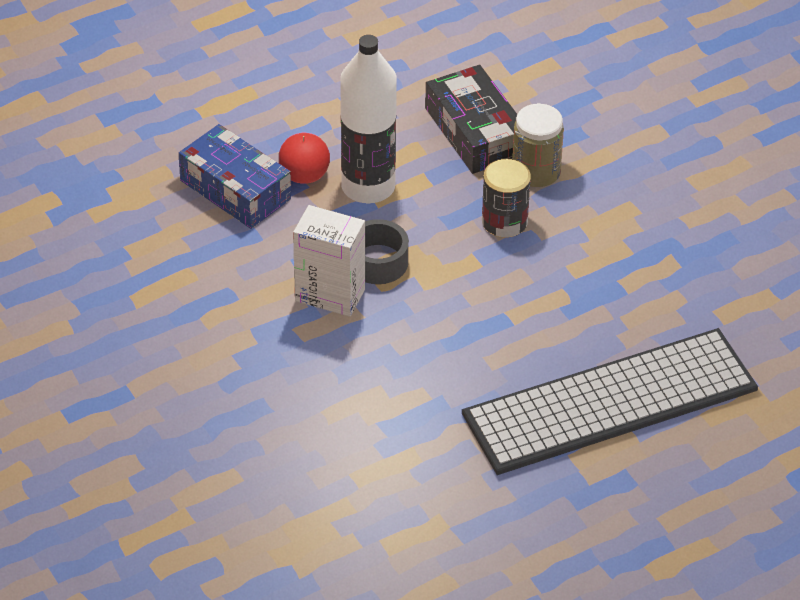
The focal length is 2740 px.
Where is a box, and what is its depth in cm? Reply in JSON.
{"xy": [235, 176], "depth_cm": 437.1}
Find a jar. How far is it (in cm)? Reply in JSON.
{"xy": [539, 143], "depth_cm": 437.5}
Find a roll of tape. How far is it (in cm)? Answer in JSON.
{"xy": [389, 239], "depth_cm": 434.5}
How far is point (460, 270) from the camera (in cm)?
432.5
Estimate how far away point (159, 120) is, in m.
4.552
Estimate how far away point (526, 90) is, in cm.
461.0
